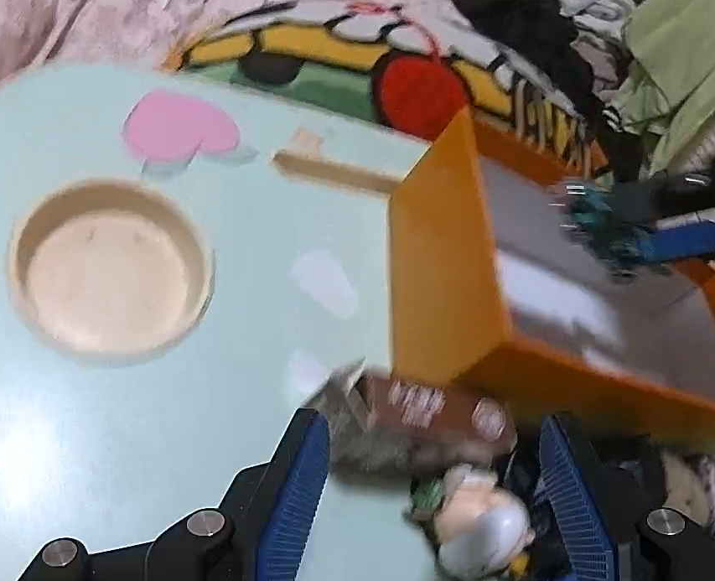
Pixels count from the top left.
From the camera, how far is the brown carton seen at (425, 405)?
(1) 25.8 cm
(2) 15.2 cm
2
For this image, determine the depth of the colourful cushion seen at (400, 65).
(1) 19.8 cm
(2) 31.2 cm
2
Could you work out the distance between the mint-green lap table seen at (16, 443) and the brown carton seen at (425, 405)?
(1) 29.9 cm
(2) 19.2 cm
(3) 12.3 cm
3
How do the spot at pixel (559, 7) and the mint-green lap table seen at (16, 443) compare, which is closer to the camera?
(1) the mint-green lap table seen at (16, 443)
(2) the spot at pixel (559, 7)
1
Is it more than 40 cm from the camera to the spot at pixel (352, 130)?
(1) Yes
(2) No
2
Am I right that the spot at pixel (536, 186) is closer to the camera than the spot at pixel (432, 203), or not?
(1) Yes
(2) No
2
